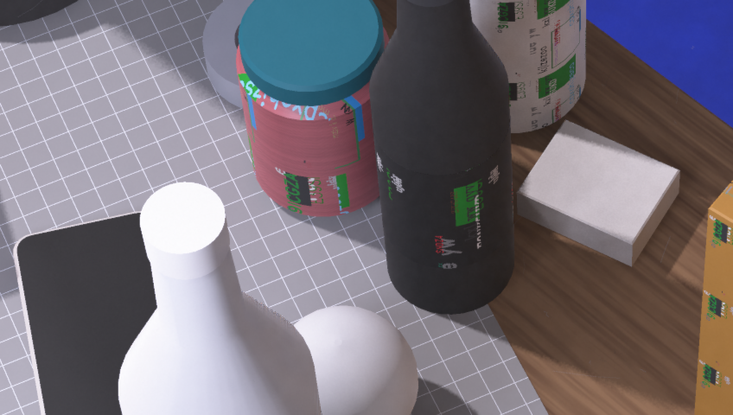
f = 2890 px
**What depth does the camera see the box @ (598, 192) at? Answer in a sentence.**
As far as I can tell, the box @ (598, 192) is 1.34 metres from the camera.

**Say the depth of the point at (26, 91). Answer in a sentence.**
The picture puts the point at (26, 91) at a depth of 1.42 metres.

**I need to know if the point at (543, 116) is closer than 2 metres to the camera.**
Yes

**Guess how far the point at (566, 91) is from the lens. Answer in a sentence.**
In this image, the depth of the point at (566, 91) is roughly 1.37 metres.

**what is distance of the jar @ (311, 101) to the camera
Answer in a sentence.**
The range from the camera to the jar @ (311, 101) is 1.29 metres.

